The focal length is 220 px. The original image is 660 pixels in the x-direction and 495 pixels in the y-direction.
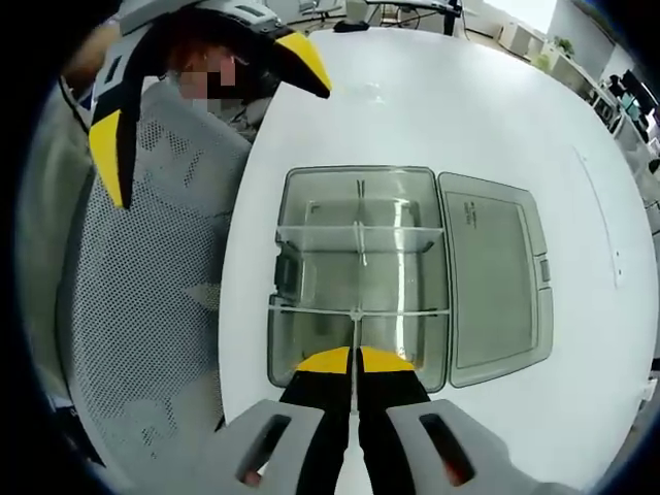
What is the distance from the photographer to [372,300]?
0.569ft

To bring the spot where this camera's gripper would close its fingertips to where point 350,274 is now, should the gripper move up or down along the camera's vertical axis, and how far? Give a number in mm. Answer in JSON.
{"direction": "up", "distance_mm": 35}

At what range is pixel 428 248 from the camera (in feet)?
0.55

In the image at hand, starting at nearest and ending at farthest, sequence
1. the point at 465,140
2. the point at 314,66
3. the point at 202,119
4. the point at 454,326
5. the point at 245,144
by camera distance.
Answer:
the point at 314,66
the point at 454,326
the point at 202,119
the point at 465,140
the point at 245,144

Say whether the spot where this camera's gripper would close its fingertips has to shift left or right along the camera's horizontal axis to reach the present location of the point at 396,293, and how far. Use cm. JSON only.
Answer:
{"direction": "right", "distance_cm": 2.9}

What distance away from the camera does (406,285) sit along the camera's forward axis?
0.17m

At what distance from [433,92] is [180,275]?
41.6 cm

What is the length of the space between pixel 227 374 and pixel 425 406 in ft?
0.64

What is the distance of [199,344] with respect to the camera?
0.18 metres

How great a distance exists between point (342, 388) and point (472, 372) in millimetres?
108

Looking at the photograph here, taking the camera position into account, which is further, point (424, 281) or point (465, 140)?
point (465, 140)

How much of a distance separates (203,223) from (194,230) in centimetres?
1.4

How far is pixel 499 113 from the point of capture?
23.2cm

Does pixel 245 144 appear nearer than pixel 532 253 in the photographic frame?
No

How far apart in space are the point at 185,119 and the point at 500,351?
37.5 centimetres

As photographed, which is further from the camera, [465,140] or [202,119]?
[465,140]

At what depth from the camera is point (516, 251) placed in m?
0.15

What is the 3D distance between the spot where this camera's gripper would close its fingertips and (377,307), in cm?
4.7

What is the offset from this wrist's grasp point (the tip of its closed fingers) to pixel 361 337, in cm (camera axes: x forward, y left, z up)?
(3.7, 0.0, -1.5)

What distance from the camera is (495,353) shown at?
12.3 cm

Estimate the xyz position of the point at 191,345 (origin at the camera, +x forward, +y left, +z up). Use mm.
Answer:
(172, 168, -103)

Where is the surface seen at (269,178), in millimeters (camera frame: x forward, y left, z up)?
(220, 85, 79)

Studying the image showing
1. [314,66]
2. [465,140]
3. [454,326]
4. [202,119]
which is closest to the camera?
[314,66]

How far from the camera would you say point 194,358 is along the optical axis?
6.75 inches

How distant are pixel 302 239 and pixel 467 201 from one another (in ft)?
0.46

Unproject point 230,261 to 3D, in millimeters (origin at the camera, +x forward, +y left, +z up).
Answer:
(195, 117, -11)

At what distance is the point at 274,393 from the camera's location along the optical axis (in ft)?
0.51
